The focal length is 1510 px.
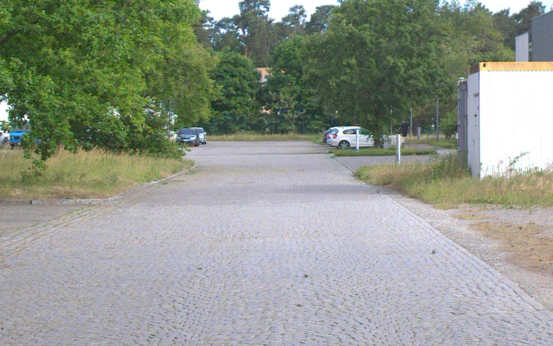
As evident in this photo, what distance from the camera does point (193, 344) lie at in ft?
35.0

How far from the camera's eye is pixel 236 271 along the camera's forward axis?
51.4ft

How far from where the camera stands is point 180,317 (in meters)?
12.1

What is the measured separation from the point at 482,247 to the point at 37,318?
771 centimetres

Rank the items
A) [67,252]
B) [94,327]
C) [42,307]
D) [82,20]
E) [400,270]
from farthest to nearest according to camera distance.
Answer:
1. [82,20]
2. [67,252]
3. [400,270]
4. [42,307]
5. [94,327]

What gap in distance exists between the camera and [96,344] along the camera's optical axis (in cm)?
1068

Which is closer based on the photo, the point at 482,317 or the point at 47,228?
the point at 482,317

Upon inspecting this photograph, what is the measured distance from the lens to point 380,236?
20.6m

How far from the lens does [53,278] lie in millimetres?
15340

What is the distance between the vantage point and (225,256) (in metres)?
17.4

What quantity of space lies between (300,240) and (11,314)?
308 inches

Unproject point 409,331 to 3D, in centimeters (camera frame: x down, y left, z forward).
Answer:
(115, -98, 1108)

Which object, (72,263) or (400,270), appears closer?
(400,270)

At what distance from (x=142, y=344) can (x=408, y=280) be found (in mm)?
4496

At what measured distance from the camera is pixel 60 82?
99.8 feet

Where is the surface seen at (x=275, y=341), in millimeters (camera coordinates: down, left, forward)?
(1168, 6, 10597)

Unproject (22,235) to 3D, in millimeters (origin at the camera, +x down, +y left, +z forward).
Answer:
(854, 3530, 21126)

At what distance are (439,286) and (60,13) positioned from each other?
1701 centimetres

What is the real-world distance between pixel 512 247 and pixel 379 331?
774 cm

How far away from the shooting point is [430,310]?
40.8 ft

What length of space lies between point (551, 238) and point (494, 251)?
240cm

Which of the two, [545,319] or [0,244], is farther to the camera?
[0,244]

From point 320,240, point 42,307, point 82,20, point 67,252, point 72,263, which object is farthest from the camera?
point 82,20
